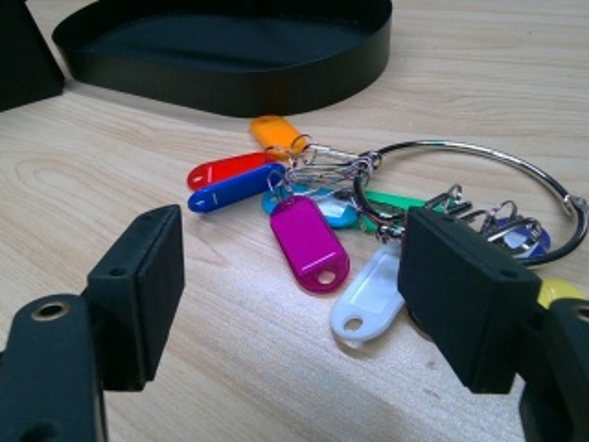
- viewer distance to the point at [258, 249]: 16.9 centimeters
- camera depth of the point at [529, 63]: 25.2 centimeters
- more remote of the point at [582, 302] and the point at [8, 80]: the point at [8, 80]
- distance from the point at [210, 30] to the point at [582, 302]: 36.0 centimeters
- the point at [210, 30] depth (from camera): 35.3 centimeters
